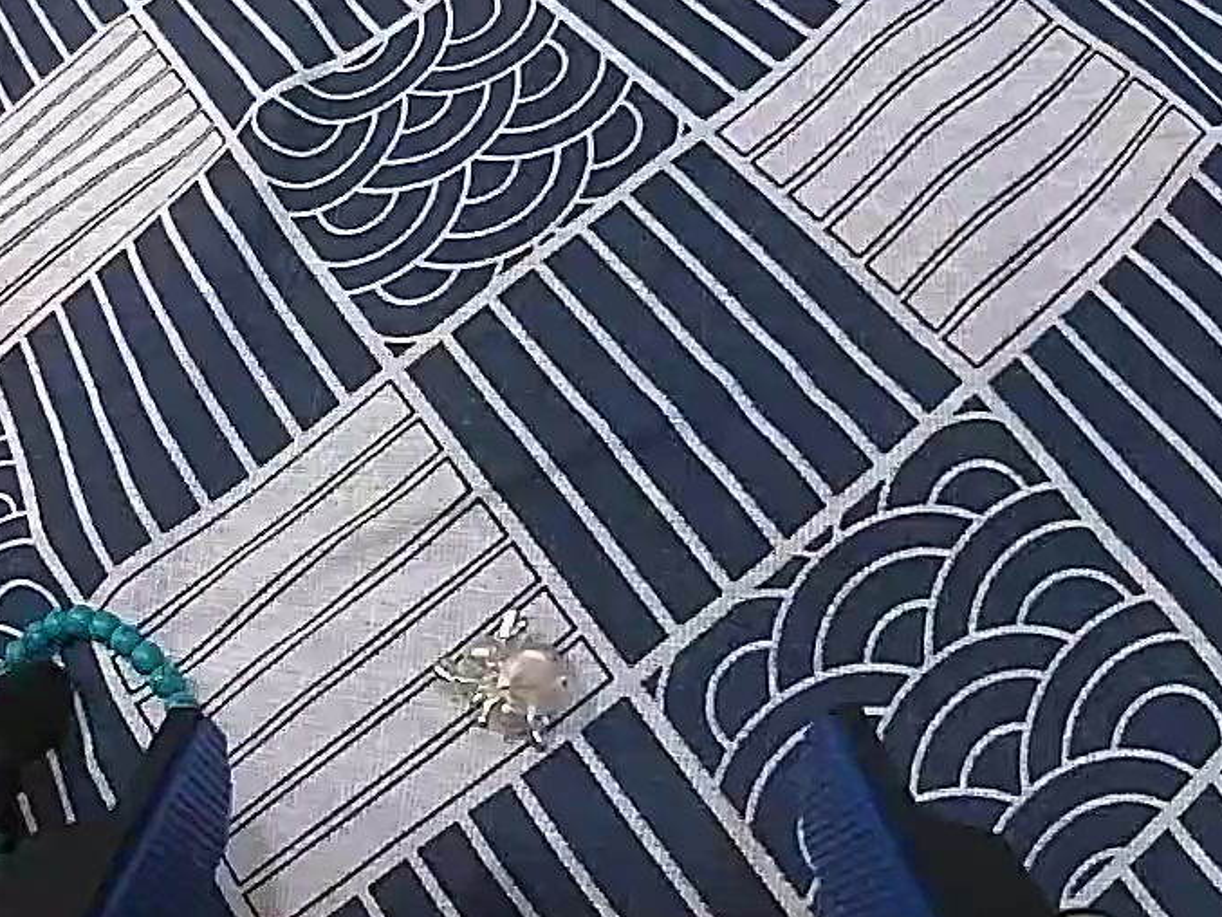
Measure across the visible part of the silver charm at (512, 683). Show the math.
Actual size ~ 1.9 cm
Endpoints: (477, 639), (548, 728)
Size in pixels = sqrt((548 - 477)**2 + (728 - 639)**2) = 114 px
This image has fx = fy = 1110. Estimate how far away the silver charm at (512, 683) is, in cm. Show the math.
Depth = focal length * actual size / size in pixels = 1110 * 1.9 / 114 = 18.5 cm
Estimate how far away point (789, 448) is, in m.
0.18
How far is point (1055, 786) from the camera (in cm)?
14.7
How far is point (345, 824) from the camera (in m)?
0.17
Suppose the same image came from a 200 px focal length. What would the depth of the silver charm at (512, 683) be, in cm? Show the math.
Depth = focal length * actual size / size in pixels = 200 * 1.9 / 114 = 3.3 cm
